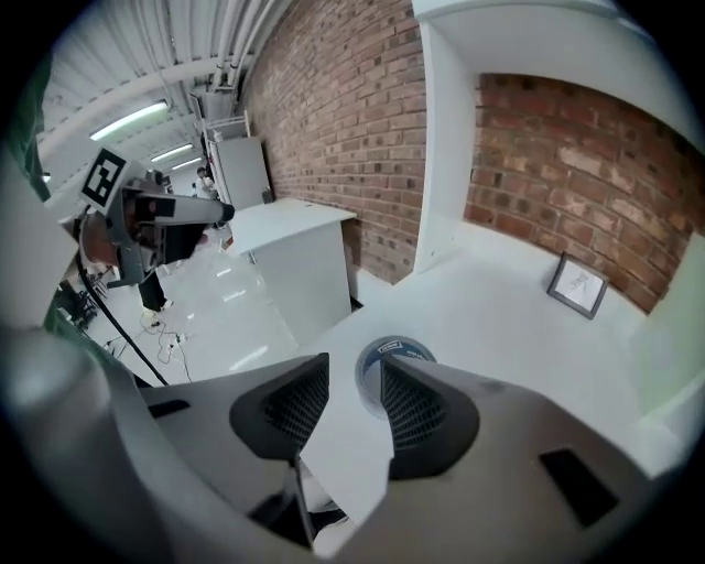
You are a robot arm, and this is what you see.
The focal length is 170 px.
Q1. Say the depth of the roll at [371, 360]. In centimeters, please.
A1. 20.0 cm

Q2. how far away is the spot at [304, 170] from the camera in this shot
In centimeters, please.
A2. 114.3 cm

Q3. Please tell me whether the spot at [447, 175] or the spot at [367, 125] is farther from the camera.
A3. the spot at [367, 125]

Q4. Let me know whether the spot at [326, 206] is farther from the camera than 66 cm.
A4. yes

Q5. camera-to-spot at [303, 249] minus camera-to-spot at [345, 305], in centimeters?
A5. -43.0 cm

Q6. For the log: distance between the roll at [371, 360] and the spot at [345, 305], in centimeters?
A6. 102.0 cm

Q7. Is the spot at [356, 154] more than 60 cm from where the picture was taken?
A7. yes

